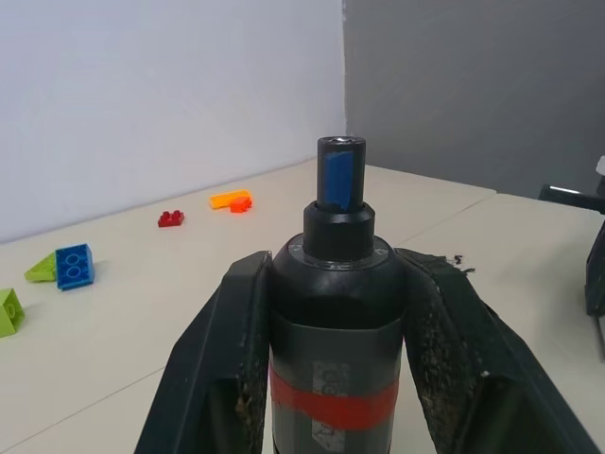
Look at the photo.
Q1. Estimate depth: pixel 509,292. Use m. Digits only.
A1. 0.320

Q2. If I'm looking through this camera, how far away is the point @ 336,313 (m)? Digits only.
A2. 0.077

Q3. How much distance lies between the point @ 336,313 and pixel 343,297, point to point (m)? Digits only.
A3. 0.004

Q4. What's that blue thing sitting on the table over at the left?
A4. A blue toy building block

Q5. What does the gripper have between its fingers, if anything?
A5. A dark cylinder with a narrow top

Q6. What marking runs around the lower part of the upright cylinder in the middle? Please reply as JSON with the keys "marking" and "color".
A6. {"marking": "horizontal band", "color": "red"}

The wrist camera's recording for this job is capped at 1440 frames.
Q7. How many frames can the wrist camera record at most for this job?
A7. The wrist camera can record at most 1440 frames.

